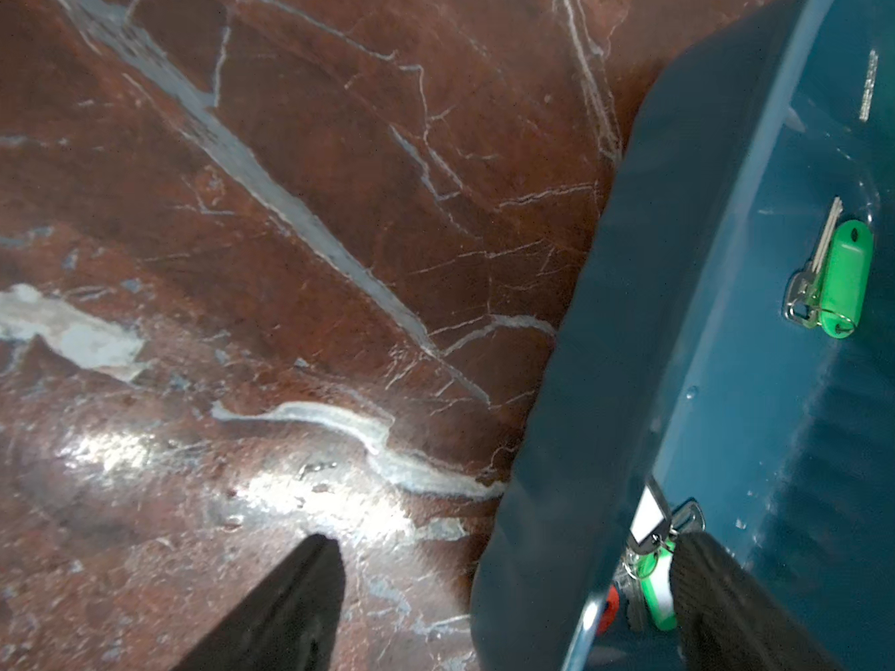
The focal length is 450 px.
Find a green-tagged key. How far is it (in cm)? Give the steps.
Position in the image: (849, 259)
Opposite edges: (834, 337), (856, 220)
Apparent size = √((856 − 834)² + (337 − 220)²) = 119 px
Actual size ≈ 4.9 cm
Distance = focal length × actual size / apparent size = 450 × 4.9 / 119 = 18.5 cm
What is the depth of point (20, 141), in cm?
9.4
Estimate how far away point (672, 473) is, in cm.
18.3
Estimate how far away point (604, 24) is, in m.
0.141
